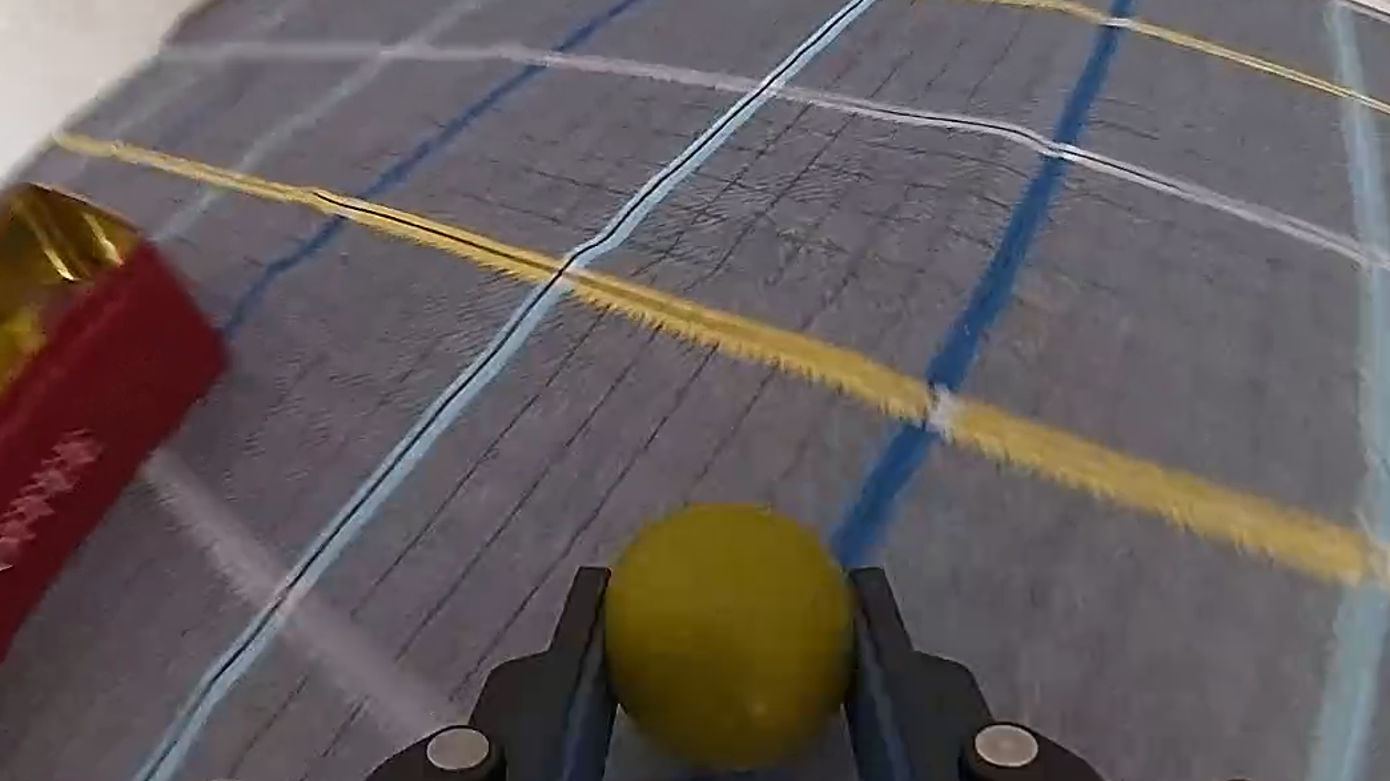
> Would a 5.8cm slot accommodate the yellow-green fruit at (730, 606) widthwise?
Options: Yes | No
Yes
